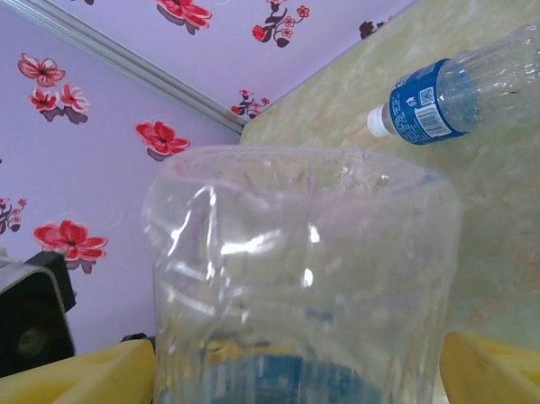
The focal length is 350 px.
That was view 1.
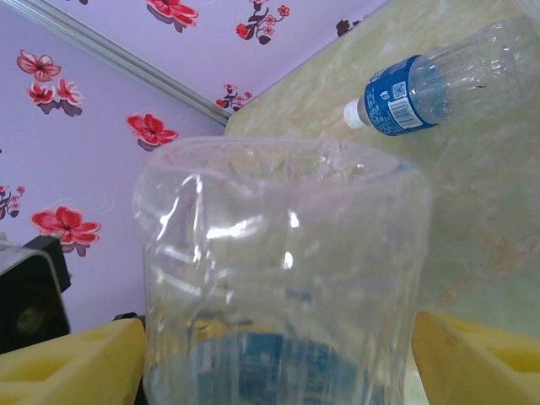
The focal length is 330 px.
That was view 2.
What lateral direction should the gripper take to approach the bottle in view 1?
right
